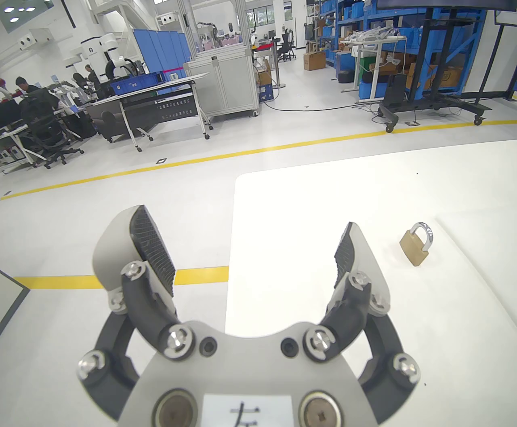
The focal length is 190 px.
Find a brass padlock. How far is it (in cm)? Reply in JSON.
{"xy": [414, 247], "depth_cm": 26.9}
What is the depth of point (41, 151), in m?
3.041
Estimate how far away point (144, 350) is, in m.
0.799
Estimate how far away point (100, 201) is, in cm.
192.4
